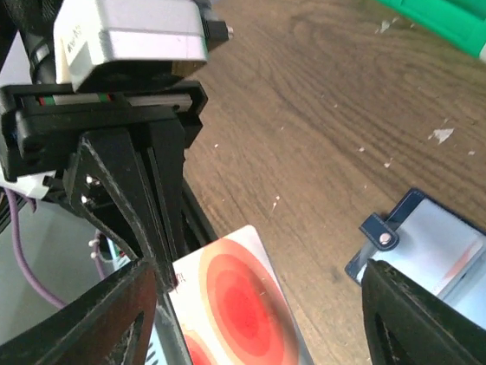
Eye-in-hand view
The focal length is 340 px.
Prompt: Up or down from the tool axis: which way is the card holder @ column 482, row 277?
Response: down

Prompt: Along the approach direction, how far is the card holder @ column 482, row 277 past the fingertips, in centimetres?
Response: 12.1

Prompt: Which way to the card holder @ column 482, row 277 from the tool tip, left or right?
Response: right

